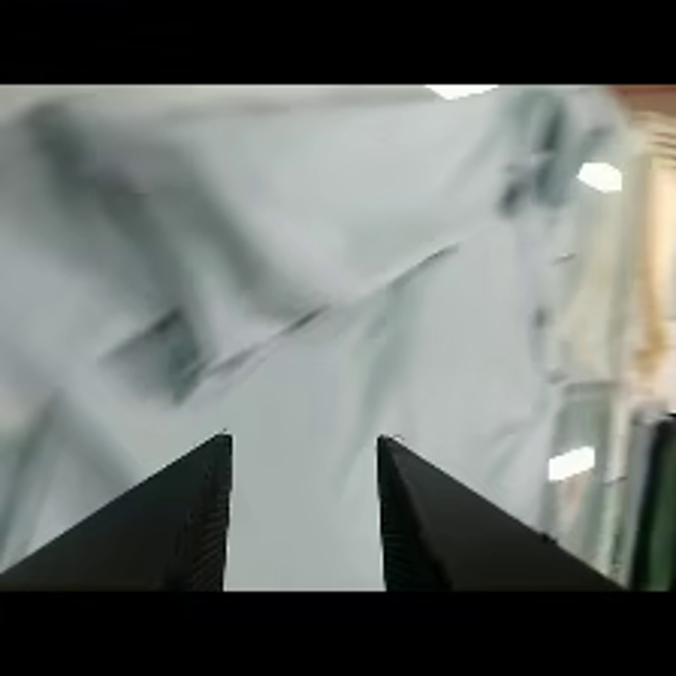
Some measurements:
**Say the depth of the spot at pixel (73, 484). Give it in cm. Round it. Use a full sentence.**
The camera's distance to the spot at pixel (73, 484) comes out to 30 cm.

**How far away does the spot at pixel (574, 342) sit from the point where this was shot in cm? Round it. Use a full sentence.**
The camera's distance to the spot at pixel (574, 342) comes out to 83 cm.

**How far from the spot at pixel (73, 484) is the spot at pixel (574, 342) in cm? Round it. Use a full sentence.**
The straight-line distance between the spot at pixel (574, 342) and the spot at pixel (73, 484) is 67 cm.

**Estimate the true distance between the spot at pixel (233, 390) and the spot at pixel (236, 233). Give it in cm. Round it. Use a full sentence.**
The direct distance between the spot at pixel (233, 390) and the spot at pixel (236, 233) works out to 8 cm.

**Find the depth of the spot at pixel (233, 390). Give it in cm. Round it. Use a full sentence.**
Relative to the camera, the spot at pixel (233, 390) sits at a depth of 37 cm.

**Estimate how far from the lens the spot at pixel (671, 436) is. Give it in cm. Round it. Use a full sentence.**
The camera's distance to the spot at pixel (671, 436) comes out to 110 cm.

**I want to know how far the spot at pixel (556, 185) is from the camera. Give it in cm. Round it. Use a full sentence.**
The scene depth at the spot at pixel (556, 185) is 74 cm.

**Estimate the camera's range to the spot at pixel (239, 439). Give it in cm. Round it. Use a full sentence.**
Measured from the camera, the spot at pixel (239, 439) is 37 cm away.

